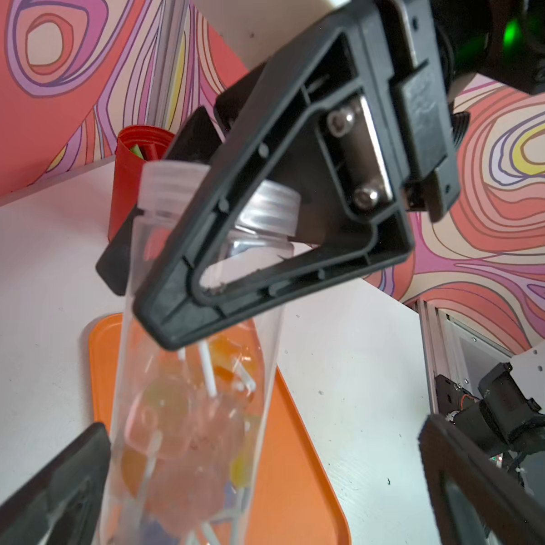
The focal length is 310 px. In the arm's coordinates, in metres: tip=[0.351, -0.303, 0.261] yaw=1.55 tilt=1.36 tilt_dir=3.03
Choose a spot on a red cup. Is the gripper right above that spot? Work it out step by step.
Red cup: at (151, 139)
Spot straight below the gripper: below the image
Offset right in the image ≈ -0.117 m
Offset up in the image ≈ 0.406 m
Image right, in the arm's axes = (cos(yaw), sin(yaw)) = (cos(1.55), sin(1.55)) = (0.021, 1.000)
Image up, in the arm's axes = (-sin(yaw), cos(yaw)) = (-1.000, 0.021)
Move = offset right × image right + offset up × image up = -0.117 × (0.021, 1.000) + 0.406 × (-1.000, 0.021) = (-0.408, -0.108) m
Goal = tip + move = (0.351, -0.303) + (-0.408, -0.108) = (-0.057, -0.411) m
Length of the move = √((-0.408)² + (-0.108)²) = 0.422 m
Lined up (within 0.02 m)? 0.422 ≥ 0.02, so no
